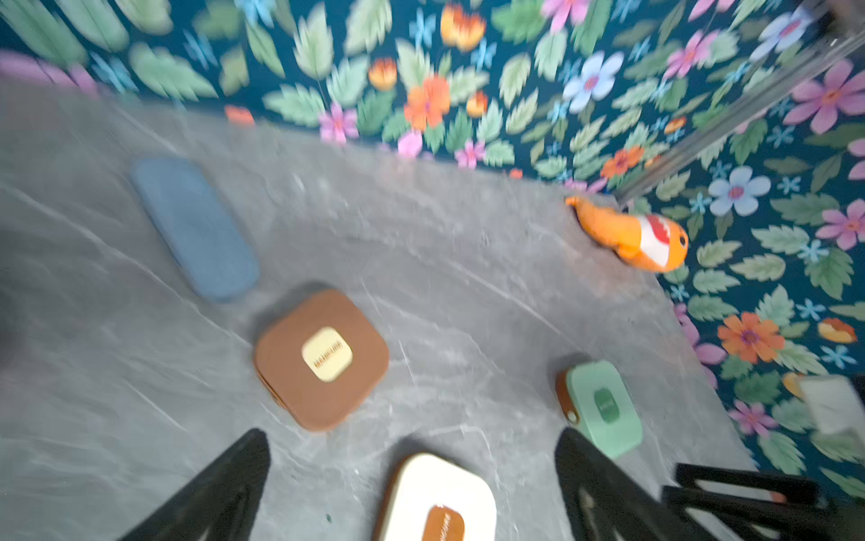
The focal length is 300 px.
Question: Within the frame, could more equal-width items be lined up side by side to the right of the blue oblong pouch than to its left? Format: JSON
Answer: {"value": "yes"}

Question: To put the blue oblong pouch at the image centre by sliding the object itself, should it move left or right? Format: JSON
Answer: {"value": "right"}

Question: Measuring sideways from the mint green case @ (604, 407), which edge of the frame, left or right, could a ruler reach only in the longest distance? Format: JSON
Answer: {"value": "left"}

